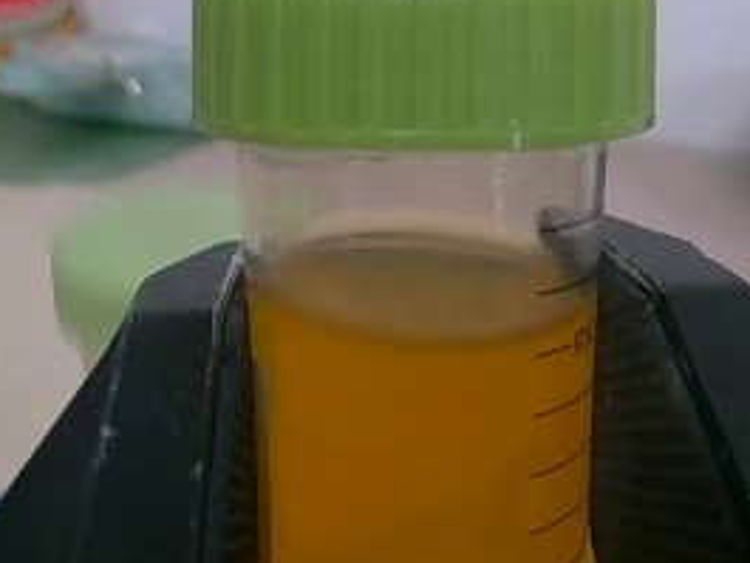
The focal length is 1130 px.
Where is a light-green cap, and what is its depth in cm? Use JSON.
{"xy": [451, 52], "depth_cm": 7.0}
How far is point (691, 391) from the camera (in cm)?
6.9
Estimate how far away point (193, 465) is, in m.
0.064
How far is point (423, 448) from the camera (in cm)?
7.8
